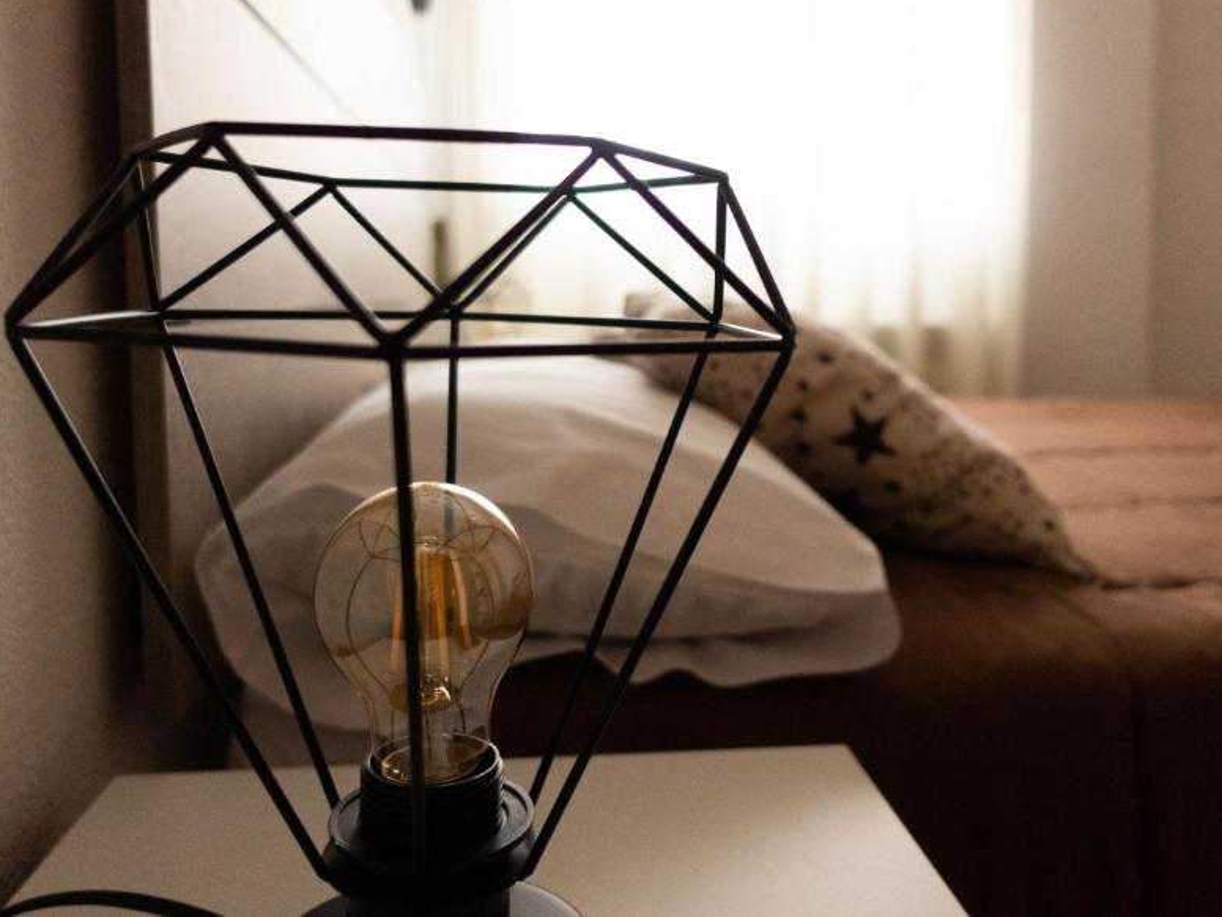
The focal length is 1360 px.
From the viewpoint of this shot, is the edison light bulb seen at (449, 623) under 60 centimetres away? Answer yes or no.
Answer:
yes
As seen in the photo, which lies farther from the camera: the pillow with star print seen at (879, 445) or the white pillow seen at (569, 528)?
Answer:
the pillow with star print
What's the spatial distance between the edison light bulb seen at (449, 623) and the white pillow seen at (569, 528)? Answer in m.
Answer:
around 0.314 metres
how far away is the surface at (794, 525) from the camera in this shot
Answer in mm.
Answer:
around 780 millimetres
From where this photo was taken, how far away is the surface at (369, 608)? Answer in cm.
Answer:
around 40.7 centimetres
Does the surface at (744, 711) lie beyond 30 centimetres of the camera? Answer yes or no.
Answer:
yes
